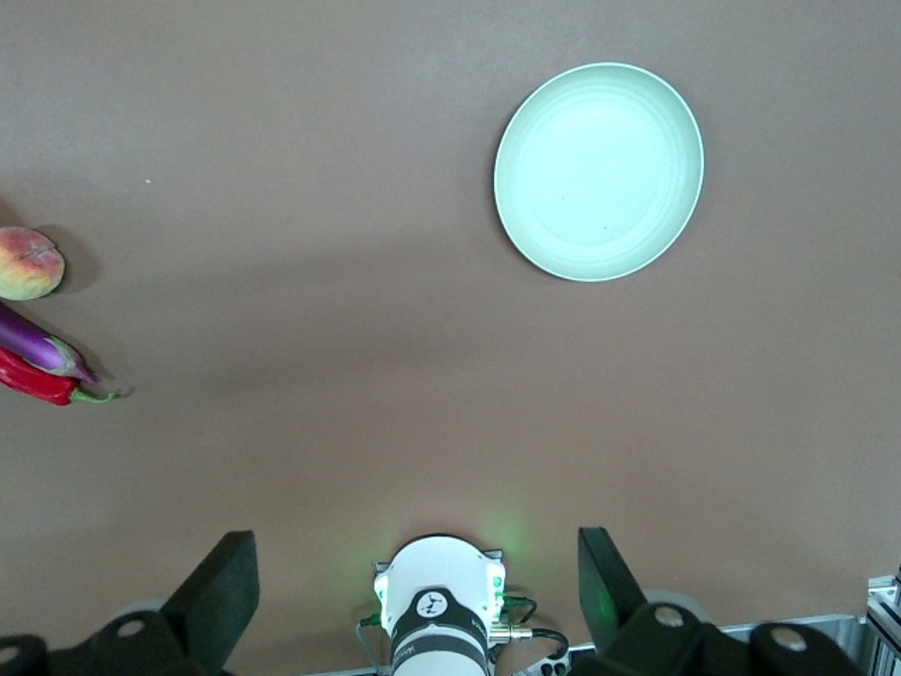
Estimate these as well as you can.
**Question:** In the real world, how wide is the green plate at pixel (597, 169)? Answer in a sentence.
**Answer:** Side to side, the width of the green plate at pixel (597, 169) is about 22.6 cm.

